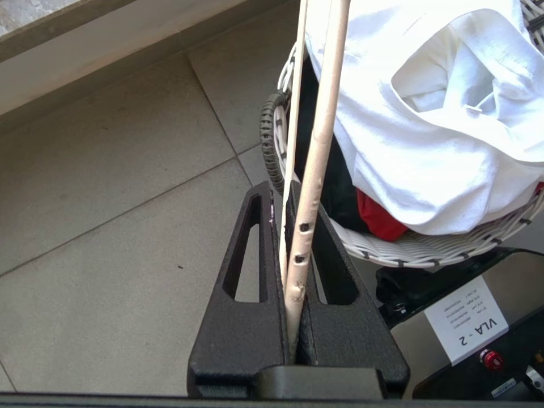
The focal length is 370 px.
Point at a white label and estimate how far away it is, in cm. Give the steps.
Pixel: (466, 319)
Opposite edges: (438, 337), (496, 303)
Size in the image = sqrt((496 - 438)^2 + (337 - 303)^2) = 67 px
Actual size ≈ 10.3 cm
Distance = focal length * actual size / size in the image = 370 * 10.3 / 67 = 56.9 cm
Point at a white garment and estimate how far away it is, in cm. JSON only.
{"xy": [468, 123], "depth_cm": 36.9}
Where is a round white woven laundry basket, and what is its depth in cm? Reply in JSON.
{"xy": [418, 251], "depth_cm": 47.9}
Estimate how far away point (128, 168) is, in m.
0.765
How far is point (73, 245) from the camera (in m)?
0.759
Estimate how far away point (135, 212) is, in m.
0.766
